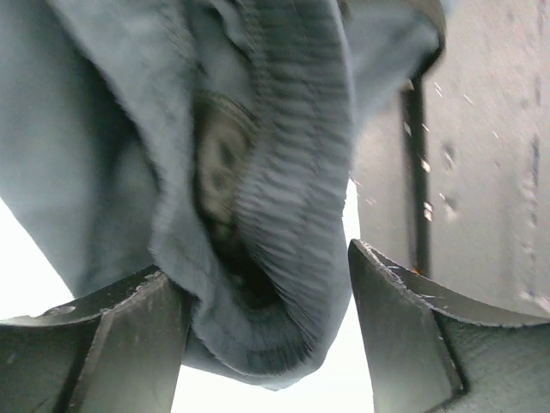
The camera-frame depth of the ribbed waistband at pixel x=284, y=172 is 13.4 centimetres.
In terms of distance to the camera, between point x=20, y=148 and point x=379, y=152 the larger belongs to point x=379, y=152.
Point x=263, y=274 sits 15.1 centimetres from the camera.
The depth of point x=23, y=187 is 13.9 centimetres.
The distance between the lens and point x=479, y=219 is 19.7 centimetres.
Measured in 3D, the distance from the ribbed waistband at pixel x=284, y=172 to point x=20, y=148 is 10.8 centimetres.
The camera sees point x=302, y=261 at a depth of 13.8 centimetres.
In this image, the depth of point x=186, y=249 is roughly 12.9 centimetres.
